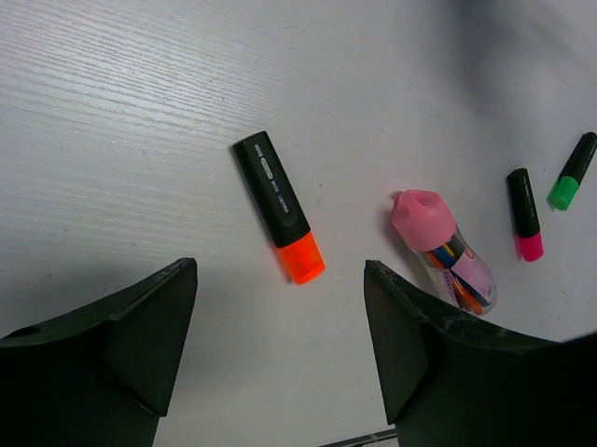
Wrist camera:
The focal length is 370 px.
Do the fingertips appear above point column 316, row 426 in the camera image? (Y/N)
Y.
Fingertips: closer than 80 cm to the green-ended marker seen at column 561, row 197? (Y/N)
Y
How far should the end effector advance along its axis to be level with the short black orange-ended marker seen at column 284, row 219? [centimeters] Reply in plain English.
The short black orange-ended marker seen at column 284, row 219: 7.3 cm.
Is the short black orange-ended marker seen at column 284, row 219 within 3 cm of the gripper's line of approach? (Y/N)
N
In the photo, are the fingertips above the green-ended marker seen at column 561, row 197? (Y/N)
N.
